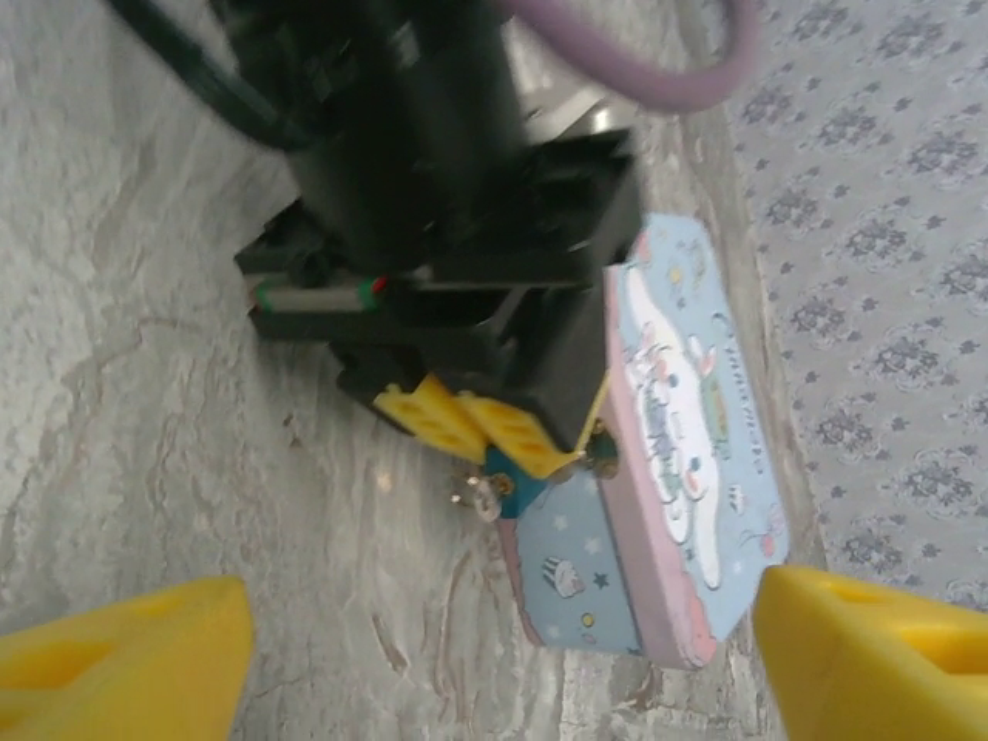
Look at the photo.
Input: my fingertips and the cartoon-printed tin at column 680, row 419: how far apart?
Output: 161 mm
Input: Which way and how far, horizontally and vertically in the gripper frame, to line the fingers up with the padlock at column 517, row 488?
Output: 5 mm to the right, then 45 mm down
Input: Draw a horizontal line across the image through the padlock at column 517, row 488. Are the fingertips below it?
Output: yes
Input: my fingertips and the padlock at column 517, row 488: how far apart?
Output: 99 mm
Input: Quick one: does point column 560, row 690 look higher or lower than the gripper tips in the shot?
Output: lower
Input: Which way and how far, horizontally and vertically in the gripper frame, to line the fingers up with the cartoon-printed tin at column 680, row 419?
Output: 71 mm to the right, then 48 mm down
